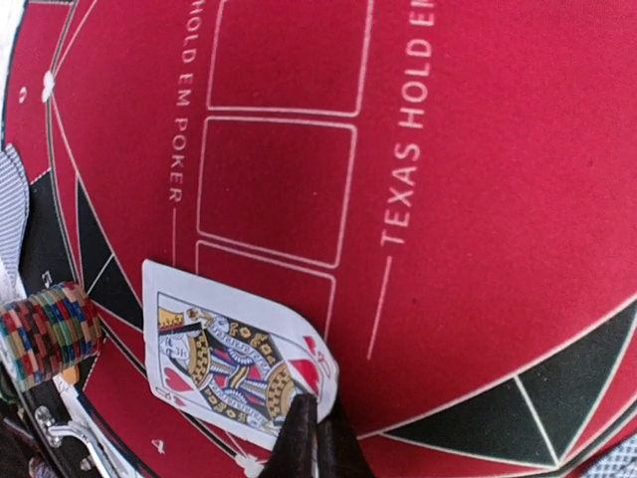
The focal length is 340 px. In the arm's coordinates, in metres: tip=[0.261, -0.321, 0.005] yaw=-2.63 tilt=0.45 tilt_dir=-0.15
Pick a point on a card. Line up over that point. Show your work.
Card: pixel (231, 354)
Spot straight below the gripper: (317, 406)
Offset right in the picture ≈ -0.029 m
Offset up in the picture ≈ 0.013 m
Picture right, in the arm's axes = (cos(yaw), sin(yaw)) = (cos(-2.63), sin(-2.63)) = (-0.872, -0.490)
Picture up, in the arm's axes = (-sin(yaw), cos(yaw)) = (0.490, -0.872)
Move = offset right · picture right + offset up · picture up = -0.029 · (-0.872, -0.490) + 0.013 · (0.490, -0.872) = (0.032, 0.003) m
Target = tip + move = (0.261, -0.321) + (0.032, 0.003) = (0.293, -0.318) m
Distance to move = √(0.032² + 0.003²) = 0.032 m
Lined up before the move (within 0.02 m)? 0.032 ≥ 0.02, so no
